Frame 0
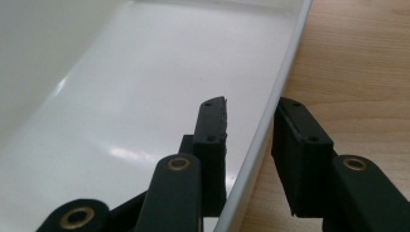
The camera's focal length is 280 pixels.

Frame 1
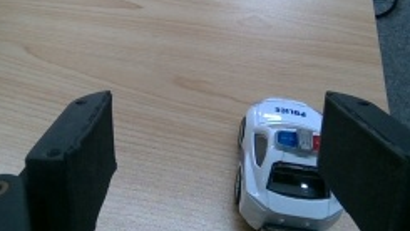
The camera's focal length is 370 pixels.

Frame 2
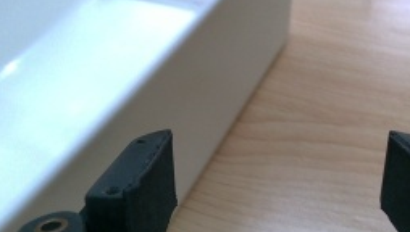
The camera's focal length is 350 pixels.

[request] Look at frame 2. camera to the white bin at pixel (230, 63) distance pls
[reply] About 17.1 cm
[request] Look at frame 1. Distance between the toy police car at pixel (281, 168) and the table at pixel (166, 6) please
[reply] About 13.9 cm
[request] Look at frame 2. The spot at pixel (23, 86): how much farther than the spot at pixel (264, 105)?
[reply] About 5.3 cm
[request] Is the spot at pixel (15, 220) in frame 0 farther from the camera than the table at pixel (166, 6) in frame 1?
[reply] No
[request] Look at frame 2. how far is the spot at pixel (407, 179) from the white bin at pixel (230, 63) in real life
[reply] About 10.7 cm
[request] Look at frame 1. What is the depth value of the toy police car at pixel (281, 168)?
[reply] About 14.4 cm
